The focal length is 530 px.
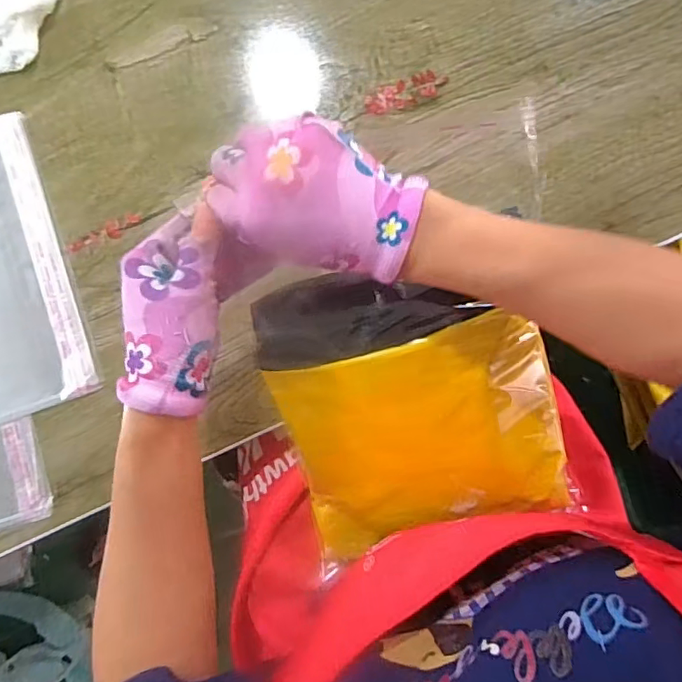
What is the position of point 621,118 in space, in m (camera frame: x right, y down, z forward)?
(0.245, -0.195, 0.453)

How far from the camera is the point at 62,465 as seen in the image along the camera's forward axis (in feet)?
1.50

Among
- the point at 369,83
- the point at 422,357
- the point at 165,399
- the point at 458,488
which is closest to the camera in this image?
the point at 165,399

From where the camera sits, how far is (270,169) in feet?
0.86

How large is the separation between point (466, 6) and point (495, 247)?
0.30 m

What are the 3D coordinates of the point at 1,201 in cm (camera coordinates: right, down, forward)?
(-30.9, -12.8, 47.0)

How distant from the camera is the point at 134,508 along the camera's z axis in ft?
1.05

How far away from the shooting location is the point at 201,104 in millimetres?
467

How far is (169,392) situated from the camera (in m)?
0.30

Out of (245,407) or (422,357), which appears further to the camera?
(245,407)

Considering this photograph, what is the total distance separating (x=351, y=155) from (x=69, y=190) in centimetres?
31.3

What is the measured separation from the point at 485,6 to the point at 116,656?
0.58 metres

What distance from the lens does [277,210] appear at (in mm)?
268

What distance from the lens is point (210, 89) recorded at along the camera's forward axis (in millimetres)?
468

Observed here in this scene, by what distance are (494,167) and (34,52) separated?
17.07 inches

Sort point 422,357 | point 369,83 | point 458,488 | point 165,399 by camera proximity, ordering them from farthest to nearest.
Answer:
1. point 369,83
2. point 458,488
3. point 422,357
4. point 165,399

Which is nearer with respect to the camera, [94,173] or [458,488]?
[458,488]

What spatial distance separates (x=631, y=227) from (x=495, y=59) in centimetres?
18.9

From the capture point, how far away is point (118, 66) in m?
0.47

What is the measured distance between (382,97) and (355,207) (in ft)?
0.76

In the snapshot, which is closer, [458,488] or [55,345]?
[458,488]

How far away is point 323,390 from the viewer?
37.3 cm

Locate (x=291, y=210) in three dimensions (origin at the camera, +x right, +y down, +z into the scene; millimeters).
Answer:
(-26, -68, 268)
